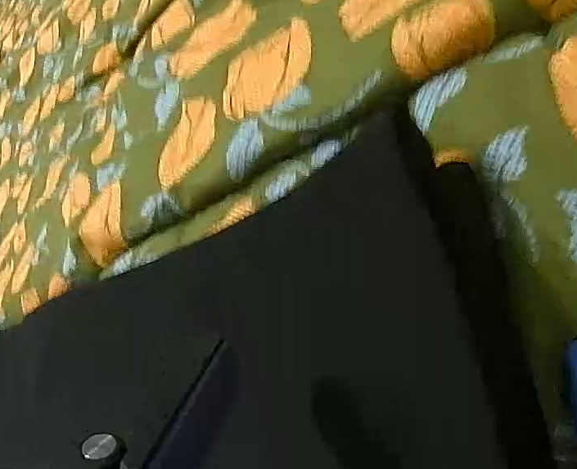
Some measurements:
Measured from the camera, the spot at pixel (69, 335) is 25.2cm away.
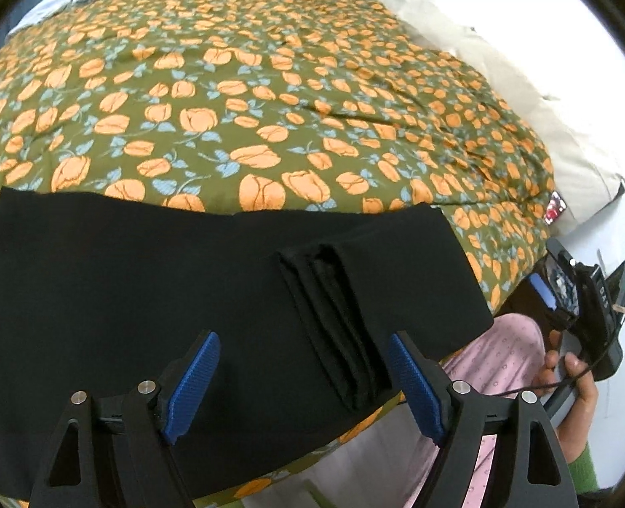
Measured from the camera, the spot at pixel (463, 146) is 57.8cm away.
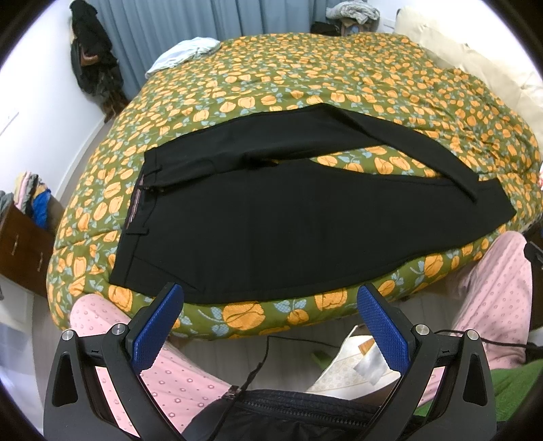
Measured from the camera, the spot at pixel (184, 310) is 25.8cm away.
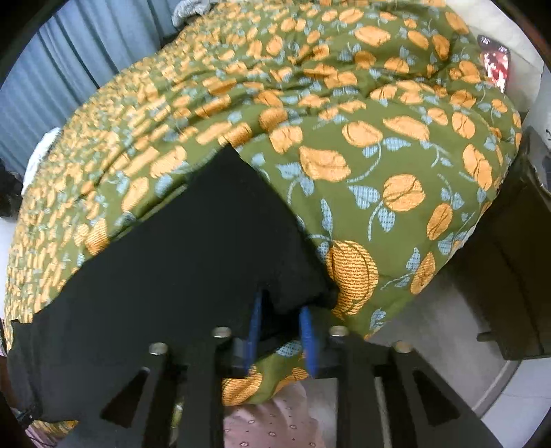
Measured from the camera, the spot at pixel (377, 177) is 13.6cm away.
